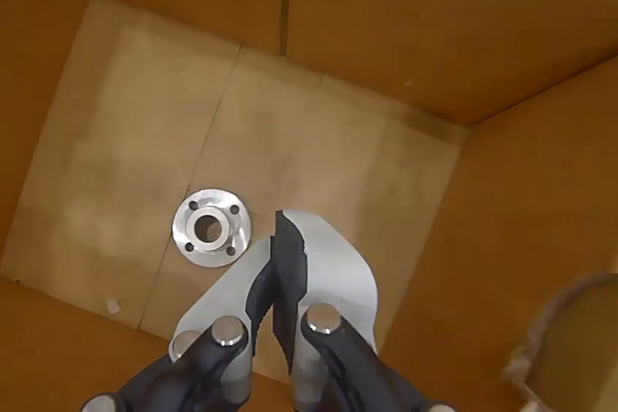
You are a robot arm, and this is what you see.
Of the two, the metal flange and the box, the farther is the metal flange.
The span of the metal flange from edge to edge is 5.5 centimetres.
